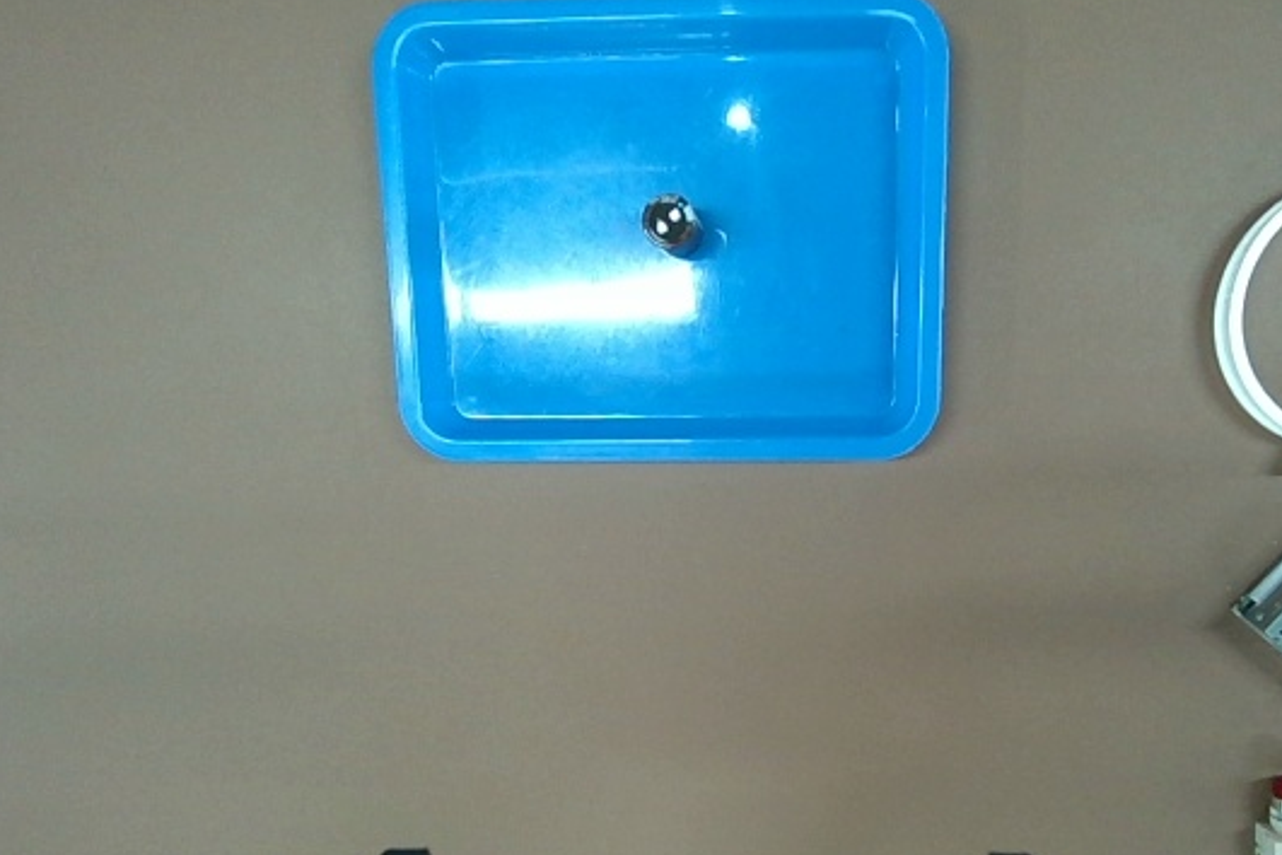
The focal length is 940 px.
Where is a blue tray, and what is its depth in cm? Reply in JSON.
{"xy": [558, 336], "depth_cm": 59.1}
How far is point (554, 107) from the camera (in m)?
0.563
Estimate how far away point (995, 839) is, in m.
0.648
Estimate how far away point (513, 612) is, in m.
0.628
